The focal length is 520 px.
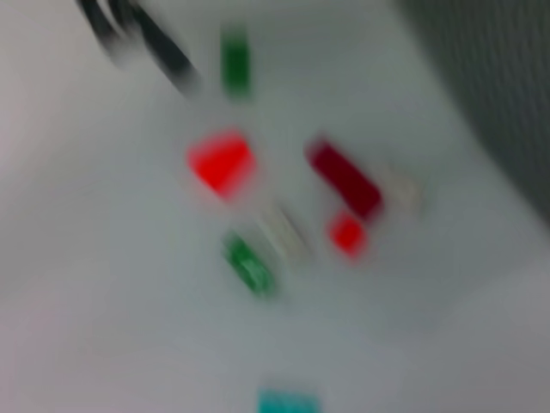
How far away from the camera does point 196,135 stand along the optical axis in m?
0.35

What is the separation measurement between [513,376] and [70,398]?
0.862 ft

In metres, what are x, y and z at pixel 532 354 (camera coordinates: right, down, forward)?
(0.149, 0.086, 0.311)

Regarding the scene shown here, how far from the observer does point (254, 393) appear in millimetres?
311

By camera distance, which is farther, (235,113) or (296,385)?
(235,113)

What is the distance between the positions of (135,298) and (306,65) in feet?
0.63

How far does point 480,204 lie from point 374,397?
0.451 feet

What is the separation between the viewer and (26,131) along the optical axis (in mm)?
361

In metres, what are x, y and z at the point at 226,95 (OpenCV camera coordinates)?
(-0.037, -0.078, 0.360)

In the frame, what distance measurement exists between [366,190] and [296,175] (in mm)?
47

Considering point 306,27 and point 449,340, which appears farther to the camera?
point 306,27

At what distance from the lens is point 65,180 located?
1.153ft

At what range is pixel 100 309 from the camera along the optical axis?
1.075 feet

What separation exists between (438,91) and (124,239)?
0.754 ft

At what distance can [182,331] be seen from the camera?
1.056 ft

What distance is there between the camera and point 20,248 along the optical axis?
34.0 cm

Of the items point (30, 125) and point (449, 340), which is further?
point (30, 125)

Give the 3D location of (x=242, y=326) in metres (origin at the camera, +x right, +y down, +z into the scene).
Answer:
(-0.023, 0.073, 0.321)

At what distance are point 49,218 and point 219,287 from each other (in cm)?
12.2

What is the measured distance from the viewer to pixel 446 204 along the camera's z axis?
33.5 centimetres

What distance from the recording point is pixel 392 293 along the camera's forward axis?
0.32 meters
